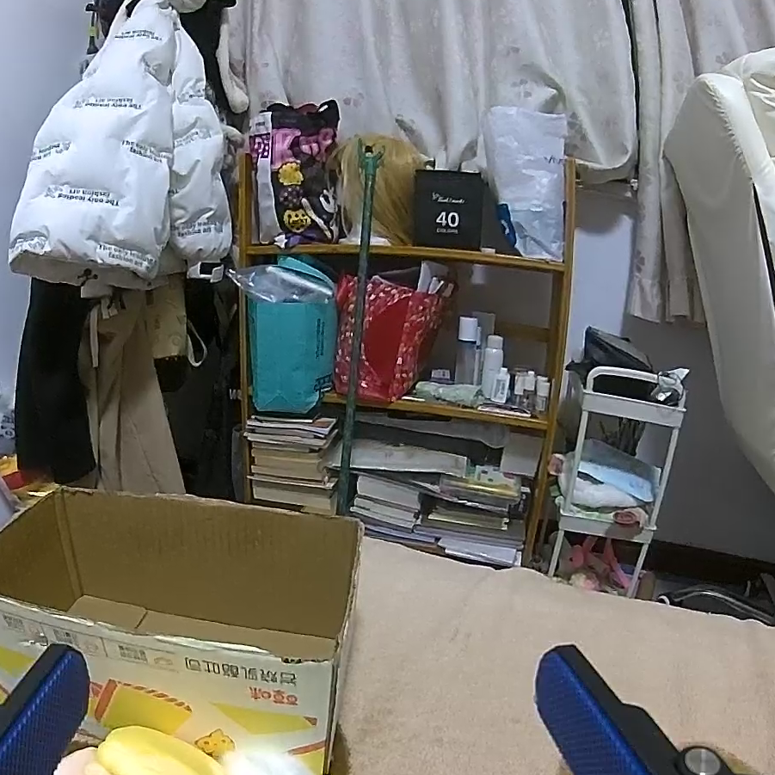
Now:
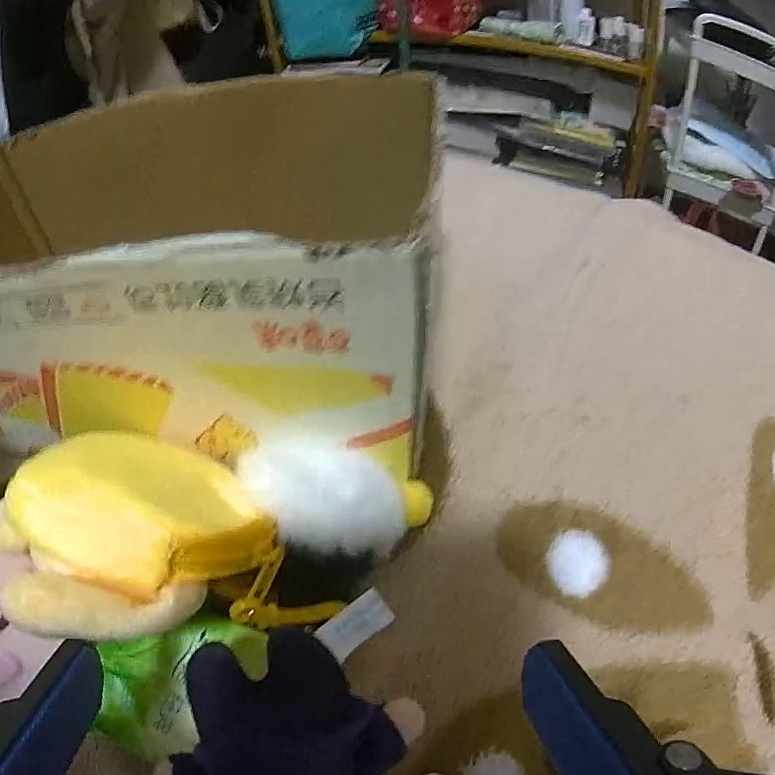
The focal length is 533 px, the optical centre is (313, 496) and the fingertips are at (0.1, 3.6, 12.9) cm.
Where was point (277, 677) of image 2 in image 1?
out of view
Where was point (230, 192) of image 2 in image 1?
[217, 579]
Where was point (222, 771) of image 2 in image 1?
out of view
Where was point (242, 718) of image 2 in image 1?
out of view
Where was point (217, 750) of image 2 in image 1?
out of view
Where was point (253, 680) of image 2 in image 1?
out of view
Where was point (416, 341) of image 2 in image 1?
[330, 705]
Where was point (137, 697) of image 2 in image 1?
out of view
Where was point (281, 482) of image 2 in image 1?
[251, 769]
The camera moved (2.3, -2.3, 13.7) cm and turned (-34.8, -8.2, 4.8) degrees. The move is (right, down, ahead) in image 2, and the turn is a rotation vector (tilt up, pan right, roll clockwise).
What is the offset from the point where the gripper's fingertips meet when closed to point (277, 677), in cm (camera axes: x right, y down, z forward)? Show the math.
Same point in image 1: out of view, so can't triangulate
Depth by eye ~ 12.5 cm
Right of the camera ~ -0.9 cm
Down from the camera ~ 4.4 cm
Offset = (right, down, depth) - fingertips = (-0.9, 4.4, 12.5) - (0.1, 3.6, 12.9) = (-1.0, 0.8, -0.4) cm
Would closing now pinch that exact spot? yes
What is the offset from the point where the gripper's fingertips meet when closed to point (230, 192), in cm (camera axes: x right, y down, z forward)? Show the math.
Same point in image 1: (217, 579)
Lens distortion: too large to triangulate
Depth by eye ~ 24.1 cm
Right of the camera ~ -4.3 cm
Down from the camera ~ -15.8 cm
Offset = (right, down, depth) - fingertips = (-4.3, -15.8, 24.1) - (0.1, 3.6, 12.9) = (-4.4, -19.4, 11.2) cm
Would closing now pinch that exact spot? no
